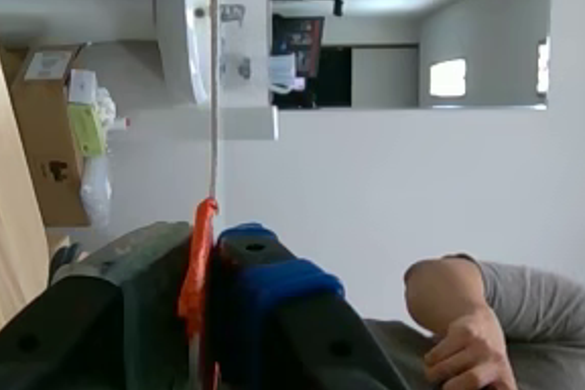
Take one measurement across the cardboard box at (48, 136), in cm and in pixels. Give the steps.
Physical size ≈ 50.6 cm
Edges: (44, 47), (53, 226)
Apparent size = √((53 - 44)² + (226 - 47)²) = 179 px
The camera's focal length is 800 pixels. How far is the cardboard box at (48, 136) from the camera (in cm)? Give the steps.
Distance = focal length · physical size / apparent size = 800 · 50.6 / 179 = 226.1 cm
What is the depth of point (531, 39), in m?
2.502
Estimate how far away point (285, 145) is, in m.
2.526
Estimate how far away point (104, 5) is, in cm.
225.2
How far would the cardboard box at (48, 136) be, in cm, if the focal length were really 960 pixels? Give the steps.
Distance = focal length · physical size / apparent size = 960 · 50.6 / 179 = 271.4 cm
